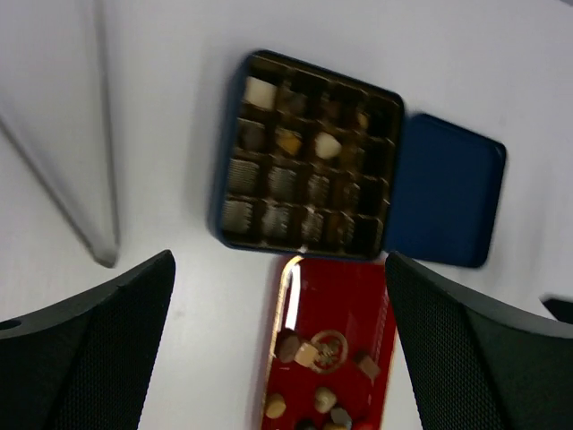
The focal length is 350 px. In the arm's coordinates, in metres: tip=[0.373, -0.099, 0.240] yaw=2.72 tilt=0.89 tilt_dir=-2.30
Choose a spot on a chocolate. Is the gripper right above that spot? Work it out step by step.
Chocolate: pixel (324, 397)
Where the gripper would land: (208, 227)
Gap right in the picture ≈ 0.138 m
Gap up in the picture ≈ -0.209 m
Picture right, in the arm's axes = (cos(yaw), sin(yaw)) = (cos(2.72), sin(2.72)) = (-0.912, 0.409)
Picture up, in the arm's axes = (-sin(yaw), cos(yaw)) = (-0.409, -0.912)
Move = gap right × picture right + gap up × picture up = 0.138 × (-0.912, 0.409) + (-0.209) × (-0.409, -0.912) = (-0.040, 0.247) m
Target = tip + move = (0.373, -0.099) + (-0.040, 0.247) = (0.333, 0.148) m
Length of the move = √((-0.040)² + 0.247²) = 0.250 m
Lined up (within 0.02 m)? 0.250 ≥ 0.02, so no
